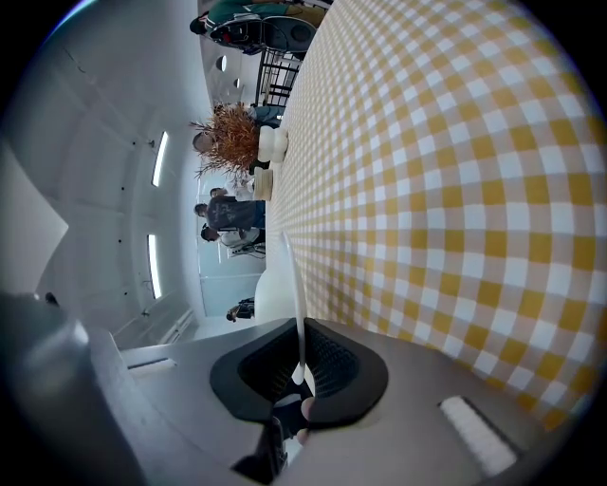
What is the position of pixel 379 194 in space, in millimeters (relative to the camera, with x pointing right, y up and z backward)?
(55, 38, -95)

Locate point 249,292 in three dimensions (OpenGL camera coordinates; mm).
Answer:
(-1443, -1241, -3532)

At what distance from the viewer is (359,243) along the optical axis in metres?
0.119

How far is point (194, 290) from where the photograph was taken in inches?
120.38

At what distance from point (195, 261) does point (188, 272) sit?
14.53 inches

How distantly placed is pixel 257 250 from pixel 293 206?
2102 millimetres

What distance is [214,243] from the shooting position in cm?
322.9

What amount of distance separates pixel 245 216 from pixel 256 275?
88.35 inches

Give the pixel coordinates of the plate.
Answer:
(296, 284)

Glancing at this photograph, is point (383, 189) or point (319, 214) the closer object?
point (383, 189)

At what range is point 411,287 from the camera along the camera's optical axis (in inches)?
2.89

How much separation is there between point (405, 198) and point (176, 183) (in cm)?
463.9

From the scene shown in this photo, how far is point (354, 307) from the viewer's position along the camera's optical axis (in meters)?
0.125

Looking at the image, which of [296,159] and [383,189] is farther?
[296,159]

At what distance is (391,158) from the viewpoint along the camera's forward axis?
81 mm

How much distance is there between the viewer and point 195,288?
3.067 meters

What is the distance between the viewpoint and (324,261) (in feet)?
0.595

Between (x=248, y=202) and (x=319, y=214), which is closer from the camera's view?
(x=319, y=214)
